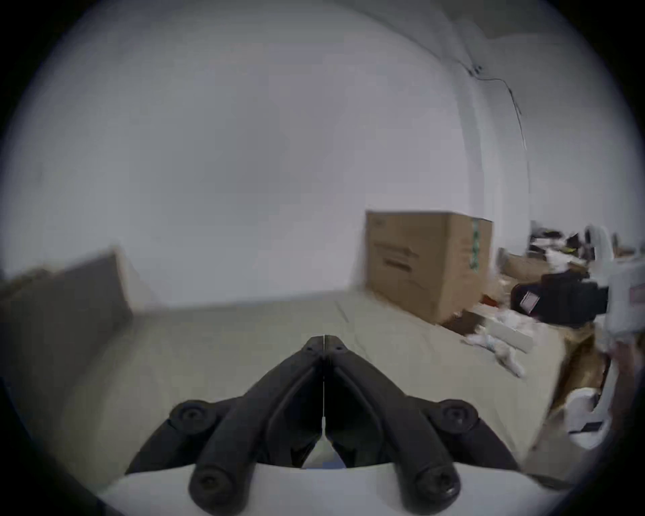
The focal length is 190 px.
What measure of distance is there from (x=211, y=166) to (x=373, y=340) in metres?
1.129

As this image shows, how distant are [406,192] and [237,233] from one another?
1.181m

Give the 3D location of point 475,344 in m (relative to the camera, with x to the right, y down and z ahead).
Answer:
(0.605, 0.339, 0.546)

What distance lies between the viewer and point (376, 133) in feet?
3.666

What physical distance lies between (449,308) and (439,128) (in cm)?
165.4

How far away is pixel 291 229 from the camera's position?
1043 mm

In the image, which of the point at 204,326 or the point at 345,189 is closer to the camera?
the point at 204,326

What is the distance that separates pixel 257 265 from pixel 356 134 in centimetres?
103.0

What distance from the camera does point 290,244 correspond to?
105.4cm

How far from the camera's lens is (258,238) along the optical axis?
984mm

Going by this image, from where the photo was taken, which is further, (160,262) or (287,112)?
(287,112)

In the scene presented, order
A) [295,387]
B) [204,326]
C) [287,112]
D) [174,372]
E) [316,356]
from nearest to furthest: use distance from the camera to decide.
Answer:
[295,387] < [316,356] < [174,372] < [204,326] < [287,112]

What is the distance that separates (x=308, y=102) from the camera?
917 mm

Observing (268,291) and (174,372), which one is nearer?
(174,372)

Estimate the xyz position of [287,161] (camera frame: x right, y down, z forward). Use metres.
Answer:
(-0.198, -0.543, 0.960)

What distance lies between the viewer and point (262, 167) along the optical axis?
0.919 m

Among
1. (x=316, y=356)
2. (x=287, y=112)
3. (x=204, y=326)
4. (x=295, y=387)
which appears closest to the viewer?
(x=295, y=387)

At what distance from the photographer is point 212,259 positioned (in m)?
0.906

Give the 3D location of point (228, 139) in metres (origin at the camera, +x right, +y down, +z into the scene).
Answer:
(-0.504, -0.640, 0.814)

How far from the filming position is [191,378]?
1.425 feet

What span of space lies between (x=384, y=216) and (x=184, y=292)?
121.5 centimetres

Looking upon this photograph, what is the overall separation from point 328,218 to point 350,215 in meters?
0.156

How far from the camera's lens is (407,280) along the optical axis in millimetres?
917
